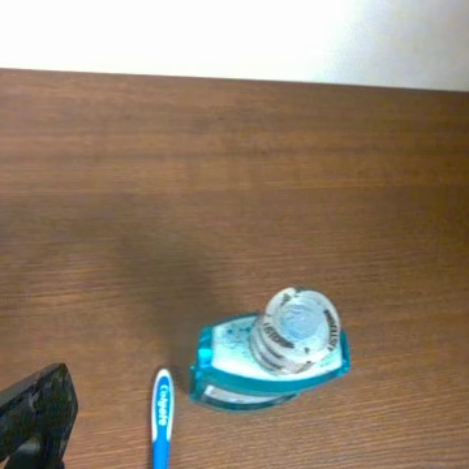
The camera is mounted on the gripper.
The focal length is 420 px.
The toothbrush is located 228 mm from the end effector's fingertips.
The gap from the gripper tips to the teal mouthwash bottle is around 79 mm.
